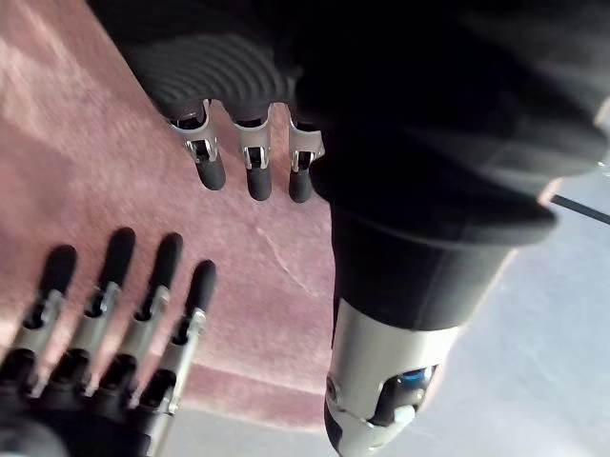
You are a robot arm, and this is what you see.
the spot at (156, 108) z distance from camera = 0.10 m
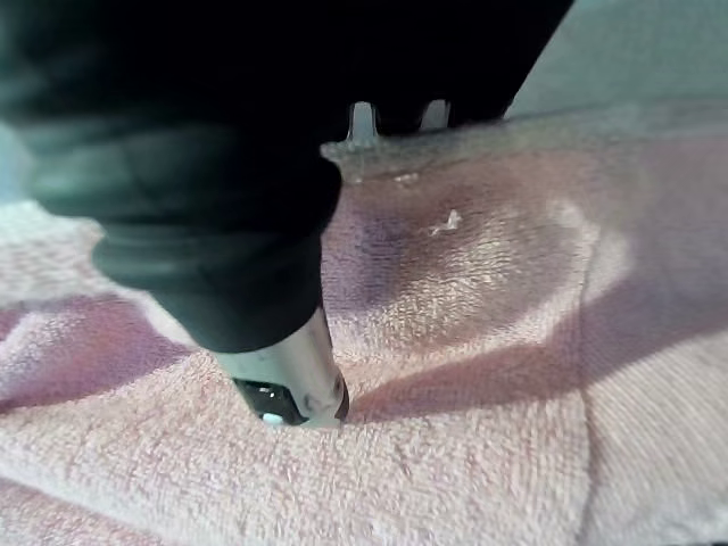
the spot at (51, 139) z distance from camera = 0.04 m
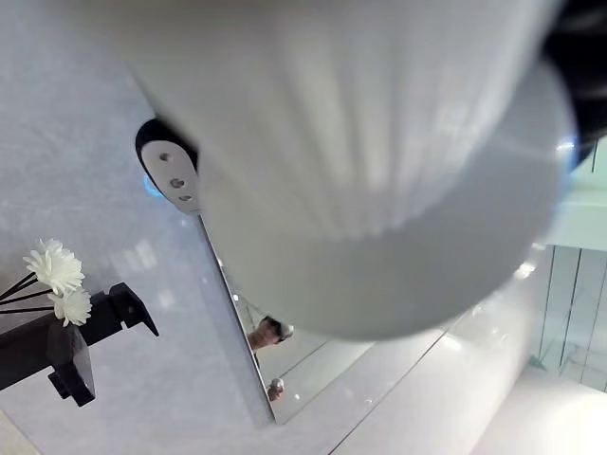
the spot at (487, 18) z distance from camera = 0.07 m
